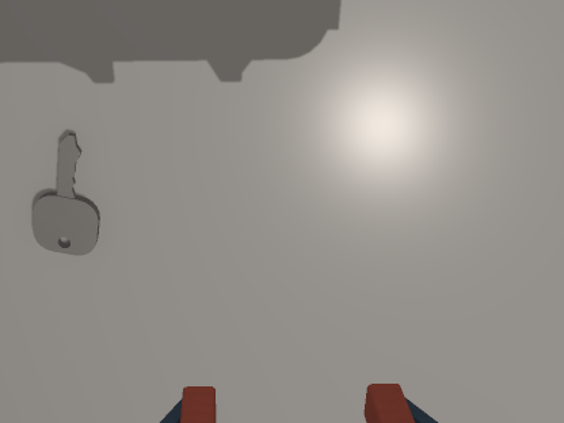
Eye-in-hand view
Prompt: How distant is the key from the gripper fingertips in meters? Reply in plain English.
Response: About 0.103 metres from the key.

Prompt: To aim straight at the point at [551, 15], how far up or down in the tool frame should the gripper travel in meters? Reply in plain English.
Response: Shift 0.050 metres up to line up.

Prompt: Project the fingertip-to-point at [444, 10] vector onto the approach axis: how long is it in meters? Reply in plain English.
Response: I'd say 0.082 metres.

Prompt: Should you shift left or right to be lined up with the point at [551, 15]? Reply in plain English.
Response: Right, I think.

Prompt: How far should the hand move laterally to line up with the point at [444, 10] in meters? Reply in plain English.
Response: Approximately 0.043 metres right.

Prompt: Gripper-frame vertical error to the point at [444, 10] in meters? Reply in plain English.
Response: A correction of 0.051 metres up.

Prompt: The point at [551, 15] — how far ahead of the fingertips along the approach axis in meters? Reply in plain English.
Response: Approximately 0.081 metres.

